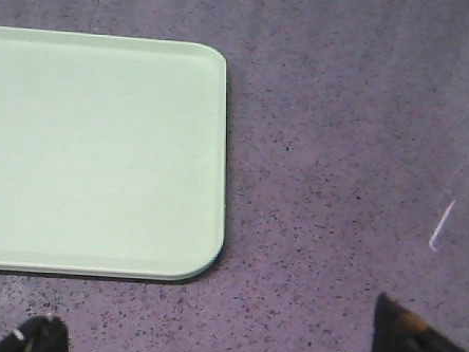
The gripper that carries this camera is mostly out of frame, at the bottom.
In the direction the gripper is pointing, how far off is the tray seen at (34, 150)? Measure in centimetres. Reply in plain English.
Looking down the gripper's axis, the fingertips are behind the tray seen at (34, 150) by 28.2 centimetres.
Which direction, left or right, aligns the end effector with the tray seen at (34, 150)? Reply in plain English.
To center on the tray seen at (34, 150), the arm must translate left.
